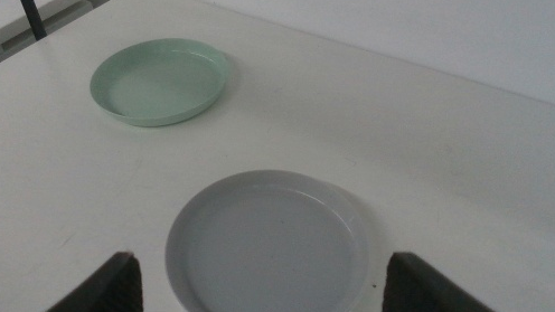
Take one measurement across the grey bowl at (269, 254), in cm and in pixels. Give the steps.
Physical span ~ 18.5 cm
Opposite edges: (173, 225), (365, 289)
Apparent span = sqrt((365 - 173)**2 + (289 - 225)**2) = 202 px
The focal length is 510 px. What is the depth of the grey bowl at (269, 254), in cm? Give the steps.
Distance from the camera = focal length * physical span / apparent span = 510 * 18.5 / 202 = 46.7 cm
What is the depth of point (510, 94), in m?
0.613
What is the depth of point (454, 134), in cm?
57.3
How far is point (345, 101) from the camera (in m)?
0.630
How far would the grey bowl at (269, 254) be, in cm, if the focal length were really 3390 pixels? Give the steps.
Distance from the camera = focal length * physical span / apparent span = 3390 * 18.5 / 202 = 310.5 cm
